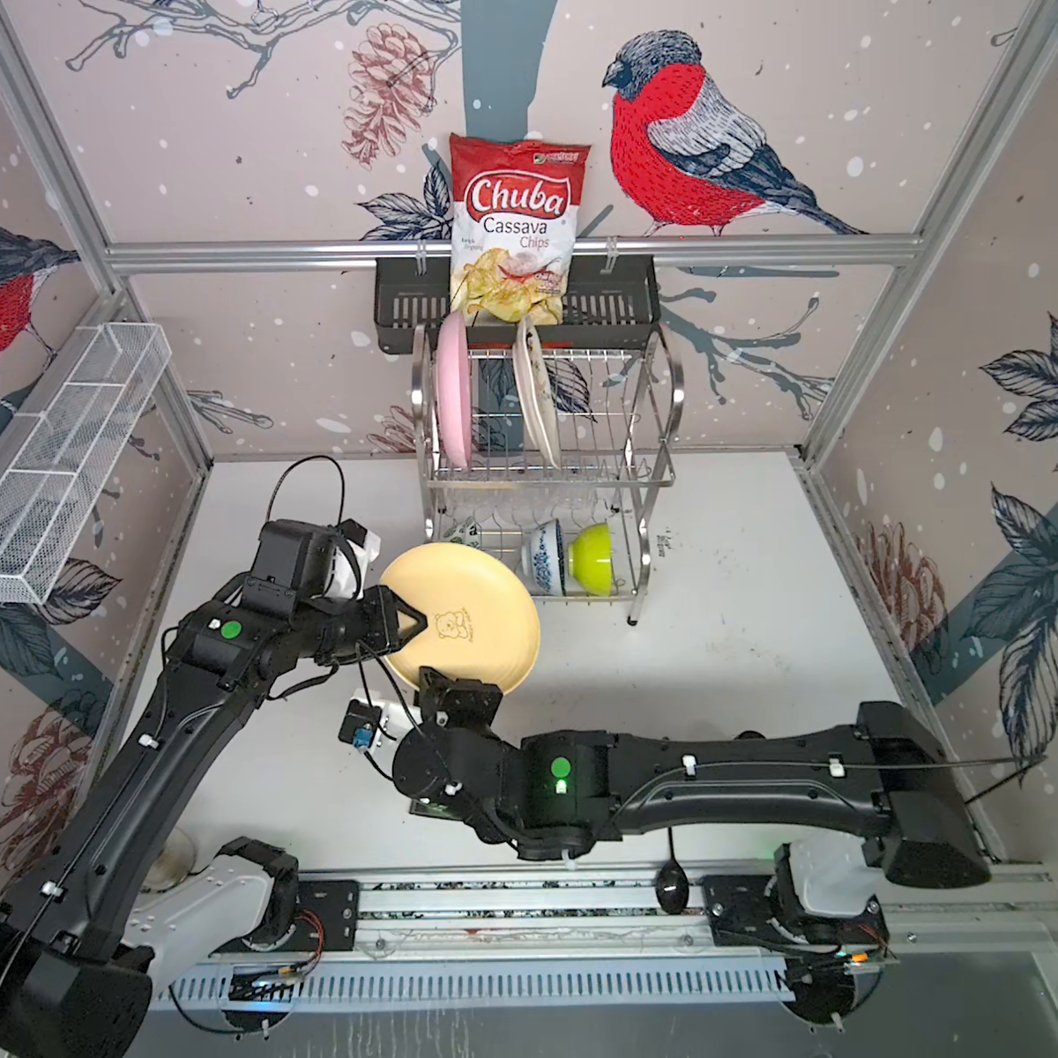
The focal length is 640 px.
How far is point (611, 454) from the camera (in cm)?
106.5
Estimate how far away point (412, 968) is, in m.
0.720
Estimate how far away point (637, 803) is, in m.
0.456
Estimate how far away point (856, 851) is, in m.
0.509
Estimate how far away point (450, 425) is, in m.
0.728
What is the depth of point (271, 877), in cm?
63.9
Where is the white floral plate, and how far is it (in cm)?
(532, 357), 86.3 cm
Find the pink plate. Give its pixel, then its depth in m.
(452, 366), 0.713 m
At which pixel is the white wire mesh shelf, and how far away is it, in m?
(47, 470), 0.784 m
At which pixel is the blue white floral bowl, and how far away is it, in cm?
(548, 562), 91.2 cm
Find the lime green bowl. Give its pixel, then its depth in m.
(591, 557), 0.941 m
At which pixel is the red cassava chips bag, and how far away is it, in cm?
(513, 212), 84.1 cm
